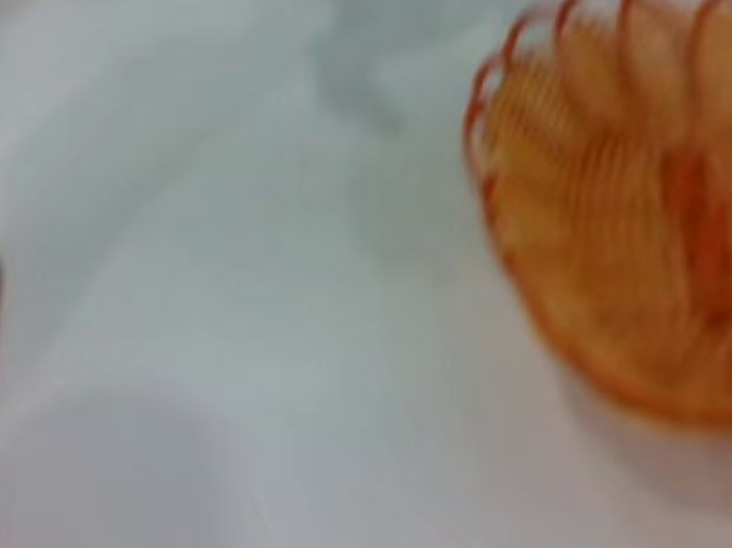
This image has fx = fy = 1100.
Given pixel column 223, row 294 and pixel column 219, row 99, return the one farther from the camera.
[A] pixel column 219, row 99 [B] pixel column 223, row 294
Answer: A
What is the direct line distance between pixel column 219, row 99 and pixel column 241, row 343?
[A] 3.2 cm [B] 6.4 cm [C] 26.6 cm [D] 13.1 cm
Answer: D
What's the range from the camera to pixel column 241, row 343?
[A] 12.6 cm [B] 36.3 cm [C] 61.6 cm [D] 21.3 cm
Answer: B
